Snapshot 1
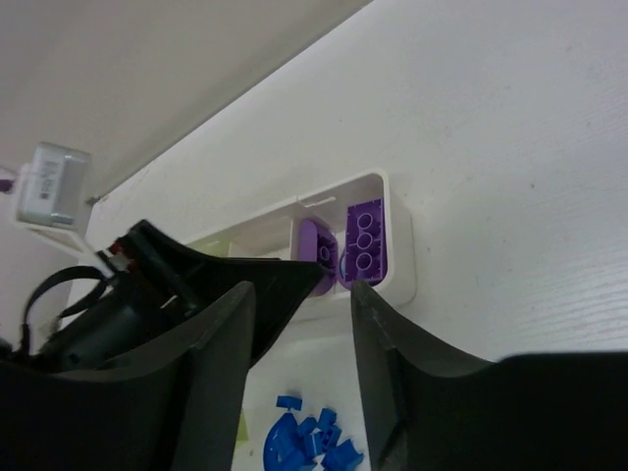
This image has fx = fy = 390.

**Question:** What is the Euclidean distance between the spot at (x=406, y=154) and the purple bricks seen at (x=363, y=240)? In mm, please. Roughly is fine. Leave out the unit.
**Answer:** 117

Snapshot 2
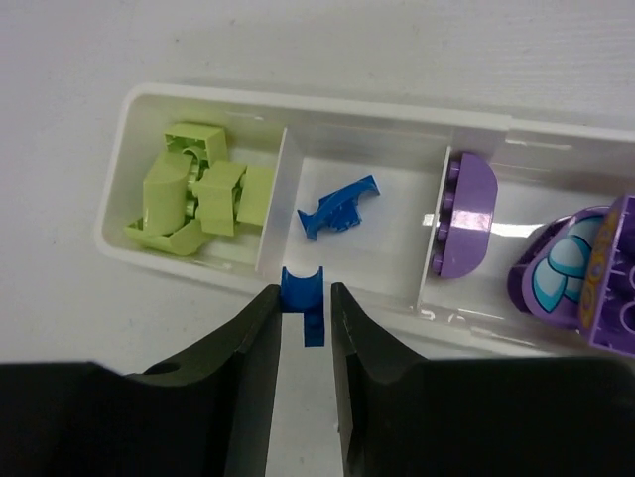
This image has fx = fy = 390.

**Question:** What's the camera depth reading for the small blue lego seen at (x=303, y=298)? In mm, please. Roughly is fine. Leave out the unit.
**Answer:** 148

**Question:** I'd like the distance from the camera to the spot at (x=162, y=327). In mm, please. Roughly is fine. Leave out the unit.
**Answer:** 268

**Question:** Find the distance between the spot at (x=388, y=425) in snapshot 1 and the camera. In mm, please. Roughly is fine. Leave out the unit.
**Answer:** 79

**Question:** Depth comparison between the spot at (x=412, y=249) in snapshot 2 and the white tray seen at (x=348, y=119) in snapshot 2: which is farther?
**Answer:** spot at (x=412, y=249) in snapshot 2

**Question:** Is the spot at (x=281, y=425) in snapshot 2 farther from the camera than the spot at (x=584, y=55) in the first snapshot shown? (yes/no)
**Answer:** No

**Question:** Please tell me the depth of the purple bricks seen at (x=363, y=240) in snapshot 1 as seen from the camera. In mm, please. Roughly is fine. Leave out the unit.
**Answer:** 288

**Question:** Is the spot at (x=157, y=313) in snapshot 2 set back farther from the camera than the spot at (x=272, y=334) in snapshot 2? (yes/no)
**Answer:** Yes

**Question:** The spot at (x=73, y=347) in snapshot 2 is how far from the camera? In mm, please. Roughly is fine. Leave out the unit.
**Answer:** 285

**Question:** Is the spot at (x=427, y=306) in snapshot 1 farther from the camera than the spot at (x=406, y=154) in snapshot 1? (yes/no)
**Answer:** No

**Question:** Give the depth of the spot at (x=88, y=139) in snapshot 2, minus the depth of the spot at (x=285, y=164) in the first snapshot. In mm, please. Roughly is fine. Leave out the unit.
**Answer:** -172

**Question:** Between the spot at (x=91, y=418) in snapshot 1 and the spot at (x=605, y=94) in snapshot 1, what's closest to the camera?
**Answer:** spot at (x=91, y=418) in snapshot 1

